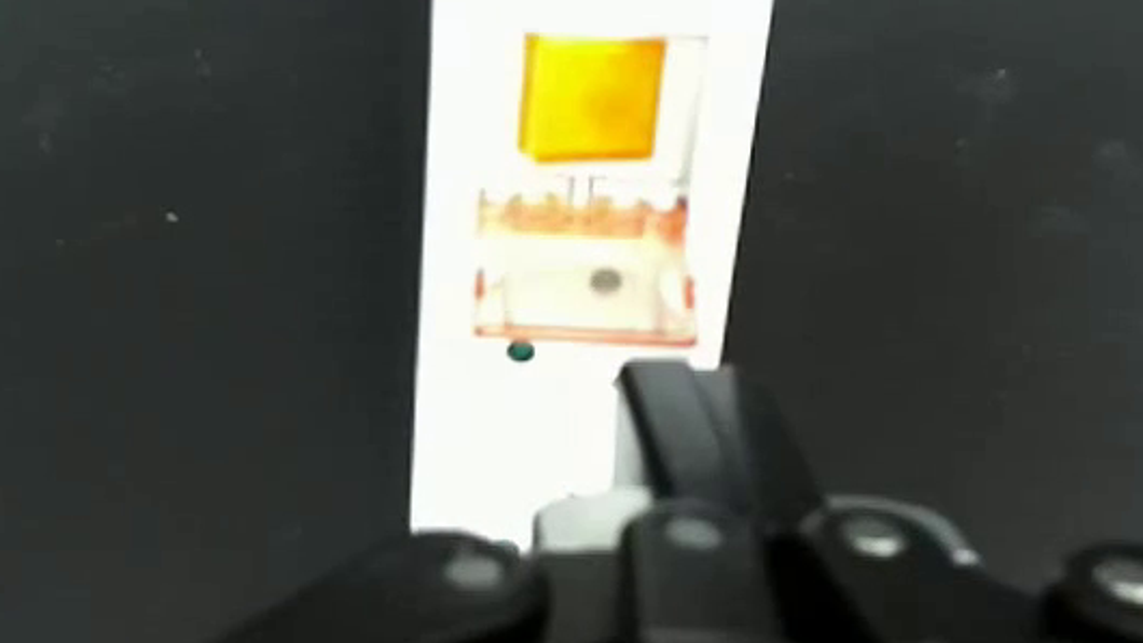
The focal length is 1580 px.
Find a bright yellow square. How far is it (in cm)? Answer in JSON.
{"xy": [587, 111], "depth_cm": 24.0}
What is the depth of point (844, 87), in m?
0.27
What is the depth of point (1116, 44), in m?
0.27
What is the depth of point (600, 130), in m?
0.24
